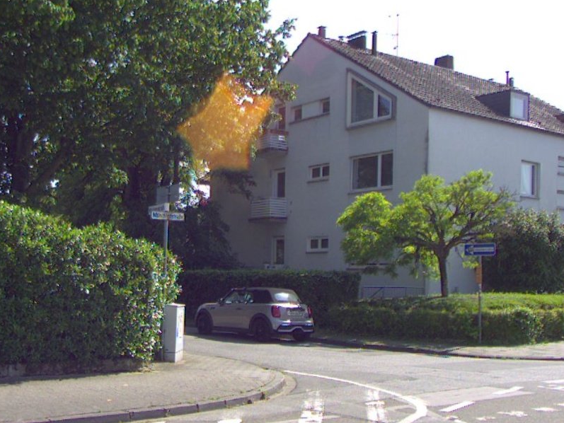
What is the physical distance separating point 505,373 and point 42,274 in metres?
7.69

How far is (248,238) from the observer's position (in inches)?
1315

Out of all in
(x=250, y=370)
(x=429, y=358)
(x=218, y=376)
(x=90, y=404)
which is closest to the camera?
(x=90, y=404)

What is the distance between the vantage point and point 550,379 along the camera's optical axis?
11594 millimetres

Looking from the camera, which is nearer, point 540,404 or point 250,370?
point 540,404

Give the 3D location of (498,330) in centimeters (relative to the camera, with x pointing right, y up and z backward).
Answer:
(543, -300, -1931)

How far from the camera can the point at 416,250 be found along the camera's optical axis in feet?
78.1

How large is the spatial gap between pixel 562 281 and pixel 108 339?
2164cm

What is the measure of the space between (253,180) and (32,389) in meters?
25.4

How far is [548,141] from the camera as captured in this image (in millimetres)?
32757

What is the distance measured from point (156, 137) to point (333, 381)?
6.79 meters

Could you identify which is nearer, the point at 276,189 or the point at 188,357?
the point at 188,357

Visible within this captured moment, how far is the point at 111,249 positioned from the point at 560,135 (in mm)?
26878

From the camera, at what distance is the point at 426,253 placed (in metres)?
24.3

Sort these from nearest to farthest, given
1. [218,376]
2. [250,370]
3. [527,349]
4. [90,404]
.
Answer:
[90,404]
[218,376]
[250,370]
[527,349]

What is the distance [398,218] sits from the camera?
72.2 ft

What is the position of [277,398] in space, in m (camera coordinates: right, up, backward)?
(-0.07, -2.36, -9.18)

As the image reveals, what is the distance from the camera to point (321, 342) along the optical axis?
17948 millimetres

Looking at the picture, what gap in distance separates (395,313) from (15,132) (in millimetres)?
11594

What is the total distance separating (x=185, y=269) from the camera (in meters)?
26.7

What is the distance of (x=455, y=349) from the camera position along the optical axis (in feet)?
56.9

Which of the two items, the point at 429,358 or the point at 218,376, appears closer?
the point at 218,376

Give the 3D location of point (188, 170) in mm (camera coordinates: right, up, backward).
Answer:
(-4873, 2052, -36238)
